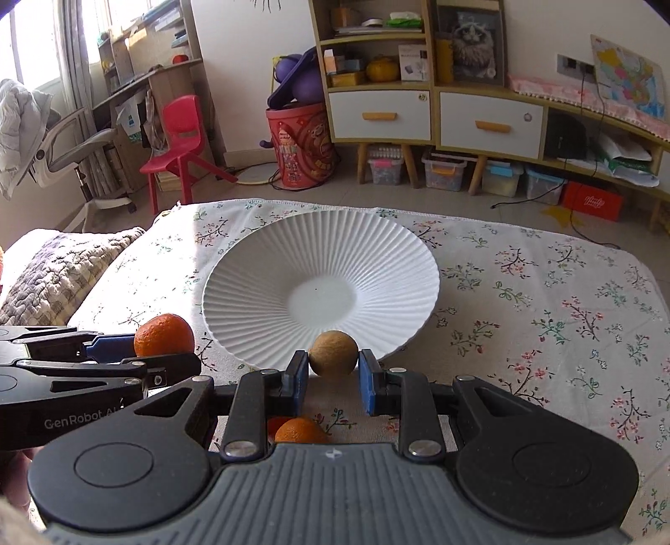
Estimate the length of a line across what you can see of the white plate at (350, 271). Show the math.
Actual size ≈ 20.9 cm
Edges: (202, 301), (438, 274)
Apparent size = sqrt((438 - 202)^2 + (301 - 274)^2) = 238 px
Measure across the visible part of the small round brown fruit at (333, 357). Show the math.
Actual size ≈ 2.2 cm
Edges: (333, 330), (333, 376)
Apparent size = 376 - 330 = 46 px
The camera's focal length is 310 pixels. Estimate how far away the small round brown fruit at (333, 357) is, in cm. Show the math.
Distance = focal length * actual size / apparent size = 310 * 2.2 / 46 = 14.8 cm
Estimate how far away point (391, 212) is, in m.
0.407
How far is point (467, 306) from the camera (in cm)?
27.8
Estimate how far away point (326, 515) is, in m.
0.039
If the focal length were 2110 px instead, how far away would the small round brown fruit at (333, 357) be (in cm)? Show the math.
Distance = focal length * actual size / apparent size = 2110 * 2.2 / 46 = 100.9 cm
